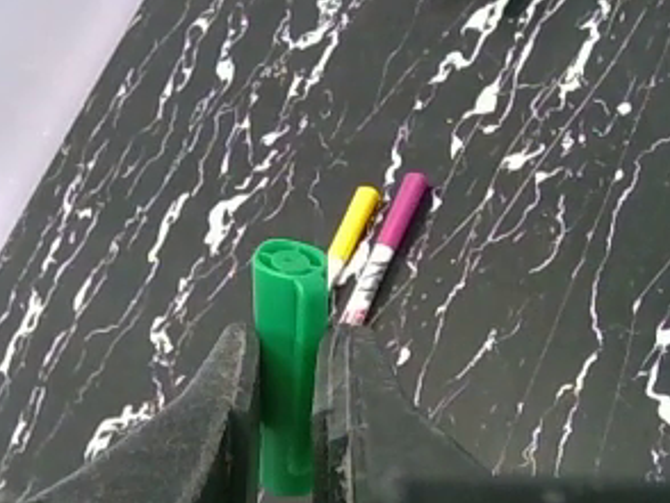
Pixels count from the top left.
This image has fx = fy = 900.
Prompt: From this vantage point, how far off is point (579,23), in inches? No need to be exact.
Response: 18 in.

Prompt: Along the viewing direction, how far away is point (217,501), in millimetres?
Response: 77 mm.

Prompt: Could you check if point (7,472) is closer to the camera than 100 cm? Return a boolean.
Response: True

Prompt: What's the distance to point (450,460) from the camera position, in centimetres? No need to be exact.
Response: 9 cm.

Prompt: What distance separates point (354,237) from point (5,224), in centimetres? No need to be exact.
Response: 40 cm.

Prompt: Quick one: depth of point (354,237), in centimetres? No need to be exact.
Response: 47 cm.

